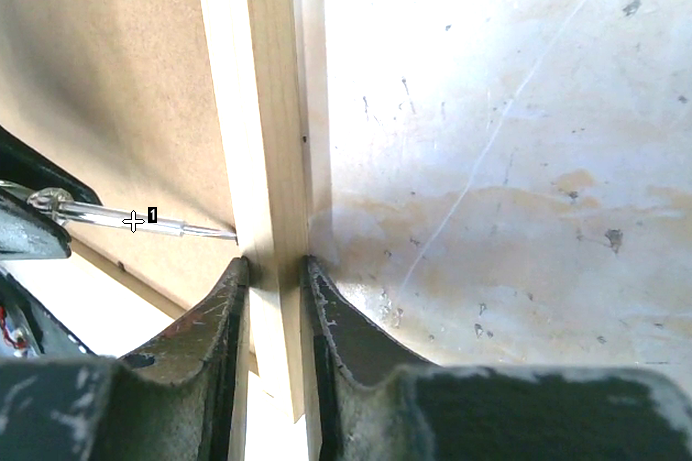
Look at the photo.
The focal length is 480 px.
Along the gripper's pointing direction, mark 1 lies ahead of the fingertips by 21 mm.
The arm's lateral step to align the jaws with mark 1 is 51 mm to the left.
